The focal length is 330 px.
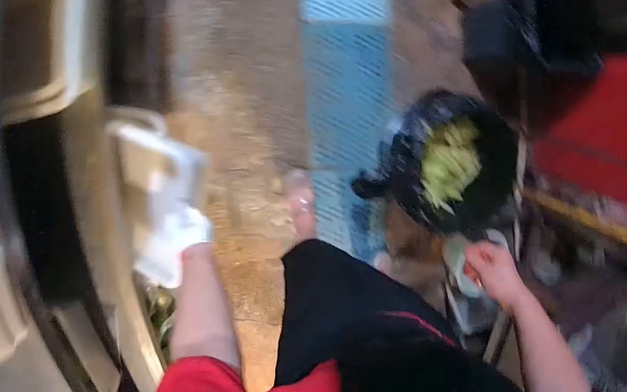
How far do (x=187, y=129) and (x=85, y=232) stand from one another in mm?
513

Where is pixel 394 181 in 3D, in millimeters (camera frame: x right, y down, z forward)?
(195, -34, 769)

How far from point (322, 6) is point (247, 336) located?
124.3 centimetres

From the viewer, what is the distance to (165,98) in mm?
918

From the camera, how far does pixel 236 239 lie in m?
1.089

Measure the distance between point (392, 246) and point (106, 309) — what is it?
950 mm

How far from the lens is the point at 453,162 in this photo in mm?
862

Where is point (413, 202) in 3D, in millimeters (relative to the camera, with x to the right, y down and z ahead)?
(236, 16, 748)

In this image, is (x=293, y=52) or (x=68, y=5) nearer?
(x=68, y=5)

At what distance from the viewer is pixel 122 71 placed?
0.822 metres

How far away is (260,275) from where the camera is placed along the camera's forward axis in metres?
1.135

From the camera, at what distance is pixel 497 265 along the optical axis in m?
0.420

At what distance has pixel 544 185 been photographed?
0.999 metres

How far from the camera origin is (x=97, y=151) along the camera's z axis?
522mm

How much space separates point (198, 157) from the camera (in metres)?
0.572

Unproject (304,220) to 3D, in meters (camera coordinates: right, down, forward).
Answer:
(-0.027, 0.076, 1.030)

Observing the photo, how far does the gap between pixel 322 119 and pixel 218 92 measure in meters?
0.343

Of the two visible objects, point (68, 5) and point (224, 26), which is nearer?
point (68, 5)

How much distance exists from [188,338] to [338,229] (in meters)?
0.812

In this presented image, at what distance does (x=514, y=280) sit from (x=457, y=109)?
46.8 cm
